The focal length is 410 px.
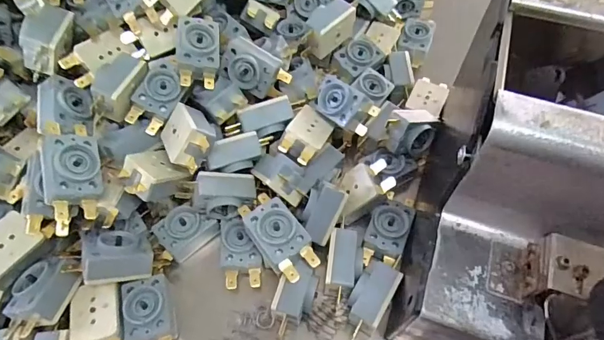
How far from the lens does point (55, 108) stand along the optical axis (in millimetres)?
253

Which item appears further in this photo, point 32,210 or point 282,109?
point 282,109

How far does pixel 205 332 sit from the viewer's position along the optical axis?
0.255 metres

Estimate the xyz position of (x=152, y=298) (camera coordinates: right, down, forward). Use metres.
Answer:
(-0.088, 0.076, 0.243)

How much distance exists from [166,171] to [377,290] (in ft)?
0.477

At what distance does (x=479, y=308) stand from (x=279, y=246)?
10.7 centimetres

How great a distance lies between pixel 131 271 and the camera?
24.7cm

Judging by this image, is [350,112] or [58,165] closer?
[58,165]

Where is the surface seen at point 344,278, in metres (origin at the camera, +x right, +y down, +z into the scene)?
(0.026, 0.065, 0.247)

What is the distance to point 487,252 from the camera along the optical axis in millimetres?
198

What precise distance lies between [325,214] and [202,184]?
0.262 feet

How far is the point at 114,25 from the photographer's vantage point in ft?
0.927

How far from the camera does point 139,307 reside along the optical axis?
244 millimetres

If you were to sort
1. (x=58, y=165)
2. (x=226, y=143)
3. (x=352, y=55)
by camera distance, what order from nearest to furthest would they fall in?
1. (x=58, y=165)
2. (x=226, y=143)
3. (x=352, y=55)

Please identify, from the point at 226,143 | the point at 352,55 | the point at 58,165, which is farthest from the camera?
the point at 352,55

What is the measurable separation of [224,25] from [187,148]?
4.37 inches

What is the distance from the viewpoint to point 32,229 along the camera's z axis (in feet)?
0.789

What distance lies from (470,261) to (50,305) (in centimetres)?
22.6

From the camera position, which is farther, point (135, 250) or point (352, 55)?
point (352, 55)

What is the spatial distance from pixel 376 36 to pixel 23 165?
27.7 centimetres

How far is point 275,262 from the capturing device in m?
0.236

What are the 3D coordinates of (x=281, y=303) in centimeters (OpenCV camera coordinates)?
(-1.2, 7.7, 23.9)

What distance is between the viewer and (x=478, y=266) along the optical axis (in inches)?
7.68
